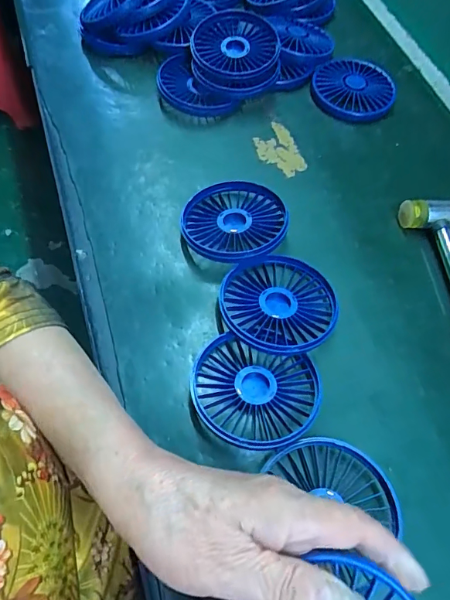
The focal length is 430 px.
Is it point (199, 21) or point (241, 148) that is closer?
point (241, 148)

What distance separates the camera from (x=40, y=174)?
1262 millimetres

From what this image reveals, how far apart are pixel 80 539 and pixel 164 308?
0.164 metres

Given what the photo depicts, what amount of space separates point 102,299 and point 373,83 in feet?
1.199

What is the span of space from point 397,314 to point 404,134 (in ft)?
0.705

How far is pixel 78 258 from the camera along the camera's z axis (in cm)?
34.9

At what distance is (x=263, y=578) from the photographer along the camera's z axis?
0.175 m

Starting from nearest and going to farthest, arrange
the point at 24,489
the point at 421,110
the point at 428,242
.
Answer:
the point at 24,489 → the point at 428,242 → the point at 421,110

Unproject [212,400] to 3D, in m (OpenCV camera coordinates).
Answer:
(-0.009, 0.069, 0.293)

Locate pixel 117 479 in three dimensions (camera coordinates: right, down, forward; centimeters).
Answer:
(-5.0, 8.4, 20.1)

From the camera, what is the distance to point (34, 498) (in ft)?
0.682

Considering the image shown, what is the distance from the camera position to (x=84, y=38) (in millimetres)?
458

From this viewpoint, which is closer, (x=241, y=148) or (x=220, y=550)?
(x=220, y=550)

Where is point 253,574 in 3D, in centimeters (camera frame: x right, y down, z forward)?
(1.2, 11.2, 17.5)

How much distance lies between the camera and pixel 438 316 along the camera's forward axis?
0.342m

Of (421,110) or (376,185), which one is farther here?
(421,110)

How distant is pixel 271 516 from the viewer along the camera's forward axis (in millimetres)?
187

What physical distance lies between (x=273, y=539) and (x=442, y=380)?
0.200 meters

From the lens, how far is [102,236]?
1.186 feet

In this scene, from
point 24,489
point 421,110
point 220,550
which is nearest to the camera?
point 220,550

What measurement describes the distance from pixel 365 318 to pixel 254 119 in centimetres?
23.9

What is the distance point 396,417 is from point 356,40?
0.417 m

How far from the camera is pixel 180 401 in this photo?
304mm
